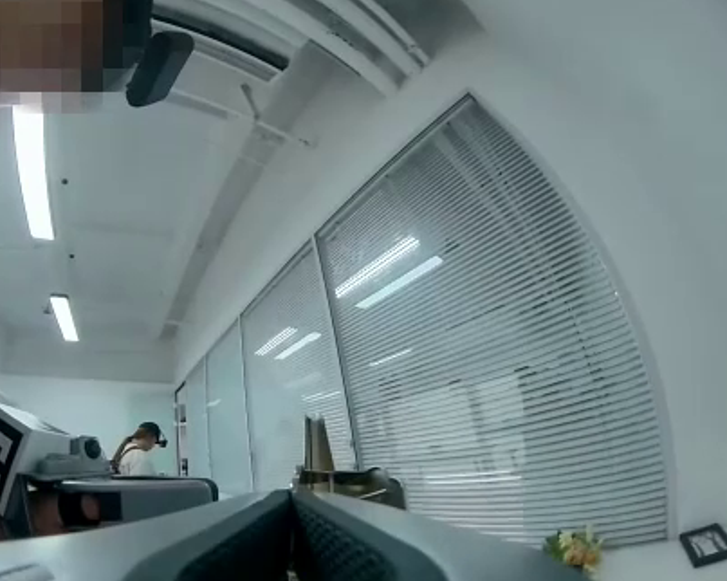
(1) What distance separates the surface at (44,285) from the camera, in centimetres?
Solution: About 202.5 cm
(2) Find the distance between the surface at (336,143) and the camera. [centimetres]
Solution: About 167.1 cm
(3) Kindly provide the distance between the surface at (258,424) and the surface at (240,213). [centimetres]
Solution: About 207.6 cm
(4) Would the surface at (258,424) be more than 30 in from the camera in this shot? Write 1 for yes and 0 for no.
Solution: 1
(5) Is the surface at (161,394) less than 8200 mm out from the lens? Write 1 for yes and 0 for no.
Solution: 1
